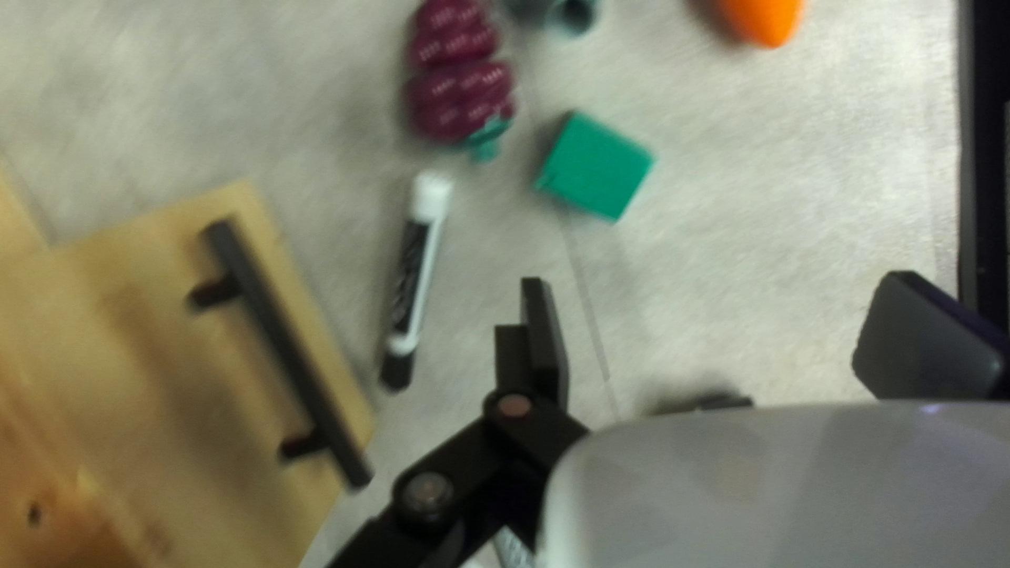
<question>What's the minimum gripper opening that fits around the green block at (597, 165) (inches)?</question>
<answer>Somewhere near 1.6 inches.</answer>
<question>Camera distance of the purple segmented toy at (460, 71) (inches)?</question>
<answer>I'd estimate 8.7 inches.</answer>
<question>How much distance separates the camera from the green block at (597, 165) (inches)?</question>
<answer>It's 9.3 inches away.</answer>
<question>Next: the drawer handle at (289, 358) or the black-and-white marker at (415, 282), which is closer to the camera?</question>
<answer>I'd say the drawer handle.</answer>
